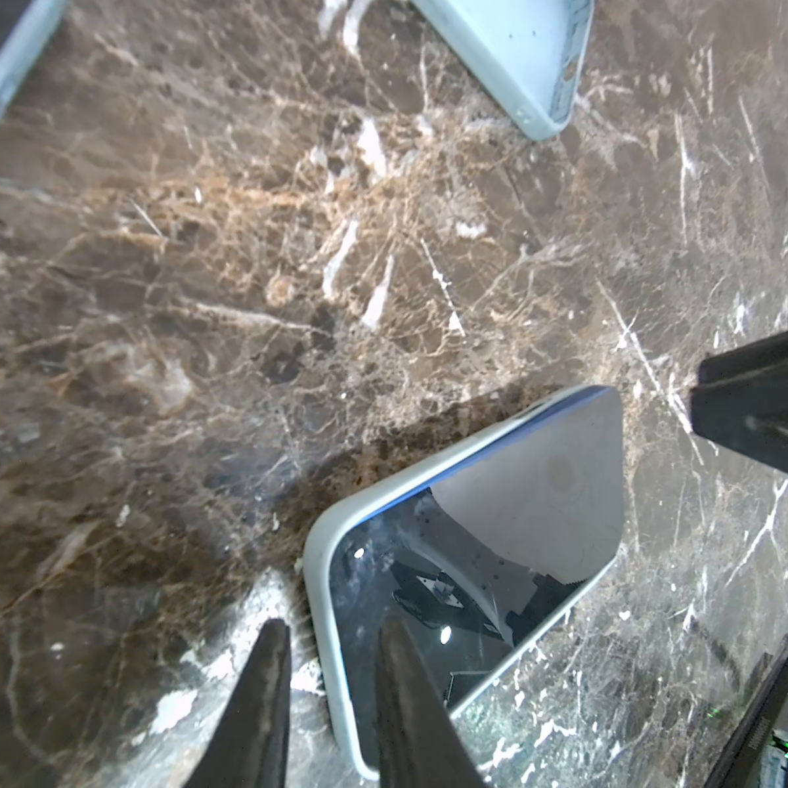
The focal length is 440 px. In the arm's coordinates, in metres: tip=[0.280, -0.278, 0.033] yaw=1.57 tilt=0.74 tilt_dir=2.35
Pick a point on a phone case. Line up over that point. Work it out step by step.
Phone case: at (316, 580)
Where the gripper would land: (275, 605)
Error right in the picture ≈ 0.008 m
Error up in the picture ≈ 0.006 m
Picture right, in the arm's axes = (cos(yaw), sin(yaw)) = (cos(1.57), sin(1.57)) = (0.001, 1.000)
Picture up, in the arm's axes = (-sin(yaw), cos(yaw)) = (-1.000, 0.001)
Move = error right × picture right + error up × picture up = 0.008 × (0.001, 1.000) + 0.006 × (-1.000, 0.001) = (-0.006, 0.008) m
Goal = tip + move = (0.280, -0.278) + (-0.006, 0.008) = (0.274, -0.270) m
Distance to move = √((-0.006)² + 0.008²) = 0.010 m
Lined up already (within 0.02 m)? 0.010 < 0.02, so yes
